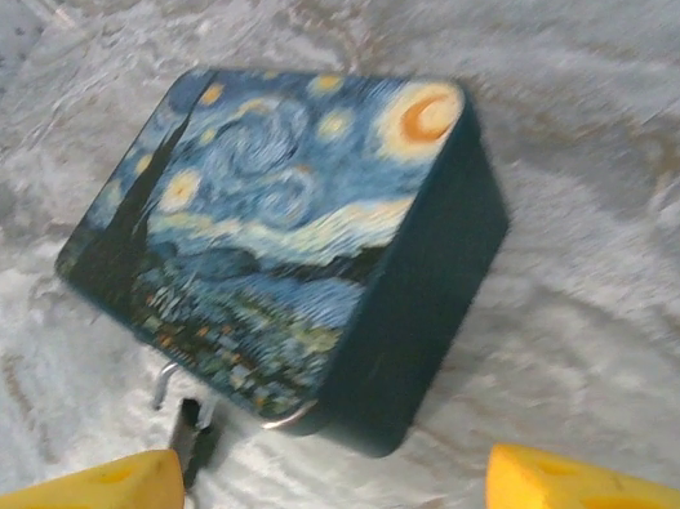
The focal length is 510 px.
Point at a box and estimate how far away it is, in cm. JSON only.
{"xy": [289, 231], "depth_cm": 17.5}
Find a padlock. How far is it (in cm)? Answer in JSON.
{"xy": [192, 437], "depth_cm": 23.9}
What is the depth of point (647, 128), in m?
0.21
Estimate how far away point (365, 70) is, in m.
0.31
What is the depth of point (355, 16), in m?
0.34
